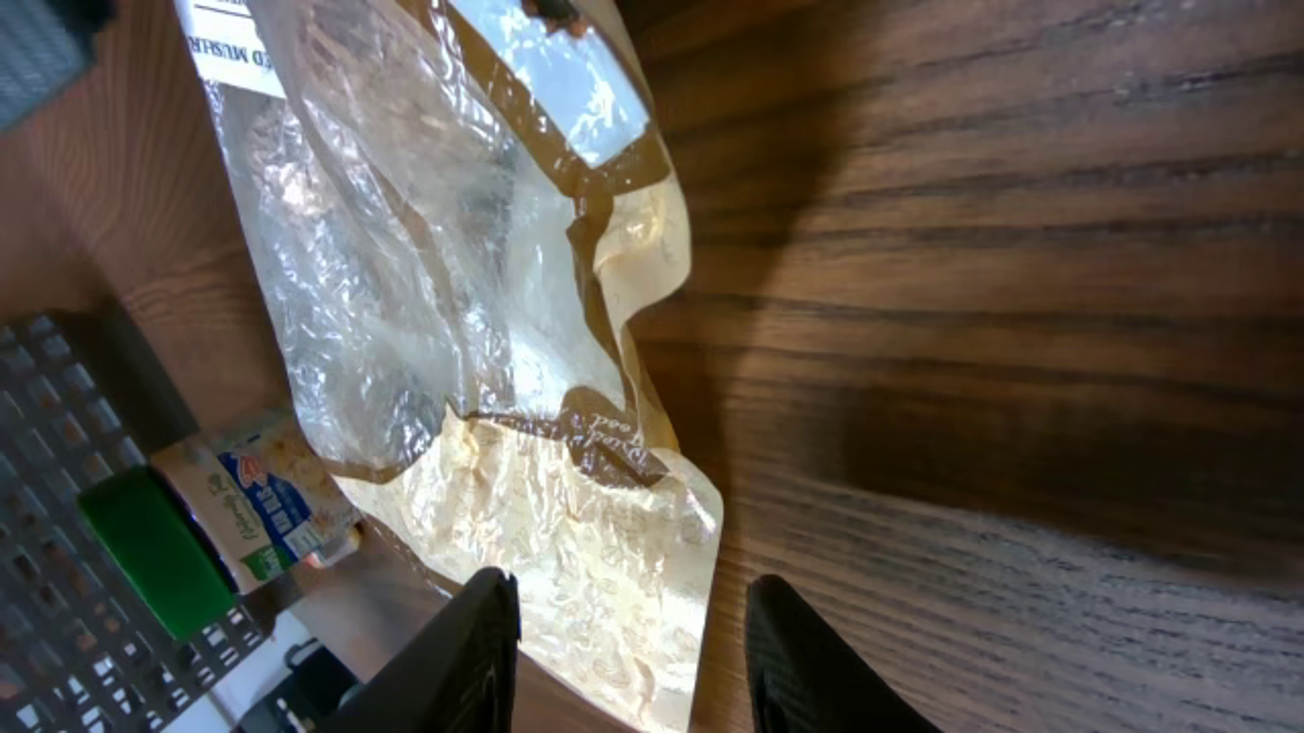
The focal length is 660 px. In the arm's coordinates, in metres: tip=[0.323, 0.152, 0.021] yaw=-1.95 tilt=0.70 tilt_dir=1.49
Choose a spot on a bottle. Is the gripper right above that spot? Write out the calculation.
Bottle: pixel (229, 510)
Where the gripper would land: (763, 480)
Error right in the picture ≈ -0.192 m
Error up in the picture ≈ -0.107 m
Picture right, in the arm's axes = (cos(yaw), sin(yaw)) = (cos(-1.95), sin(-1.95)) = (-0.370, -0.929)
Picture up, in the arm's axes = (-sin(yaw), cos(yaw)) = (0.929, -0.370)
Move = error right × picture right + error up × picture up = -0.192 × (-0.370, -0.929) + (-0.107) × (0.929, -0.370) = (-0.028, 0.218) m
New position = tip + move = (0.323, 0.152) + (-0.028, 0.218) = (0.295, 0.370) m
Length of the move = √((-0.028)² + 0.218²) = 0.220 m
Lined up (within 0.02 m)? 0.220 ≥ 0.02, so no
